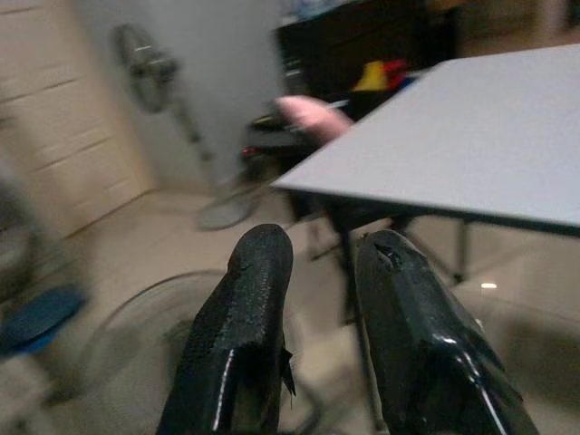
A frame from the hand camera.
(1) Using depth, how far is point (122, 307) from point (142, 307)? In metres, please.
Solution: 0.038 m
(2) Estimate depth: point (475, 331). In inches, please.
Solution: 2.5 in
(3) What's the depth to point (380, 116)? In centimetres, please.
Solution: 76.4 cm
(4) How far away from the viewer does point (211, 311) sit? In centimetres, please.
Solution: 6.6 cm
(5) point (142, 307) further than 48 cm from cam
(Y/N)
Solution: Y
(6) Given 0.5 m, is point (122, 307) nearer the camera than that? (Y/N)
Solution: N
